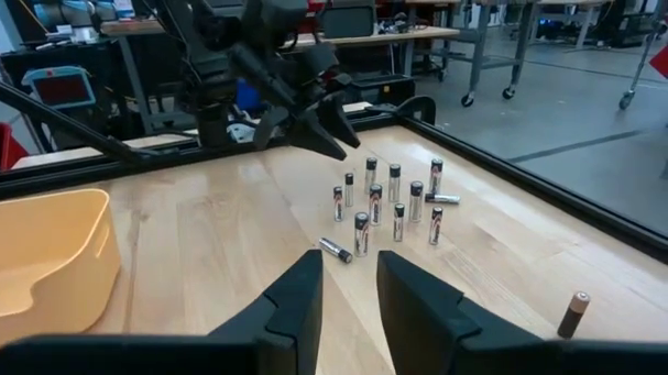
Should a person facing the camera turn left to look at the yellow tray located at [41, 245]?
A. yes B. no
B. no

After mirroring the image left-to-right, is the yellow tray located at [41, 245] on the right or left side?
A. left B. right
B. right

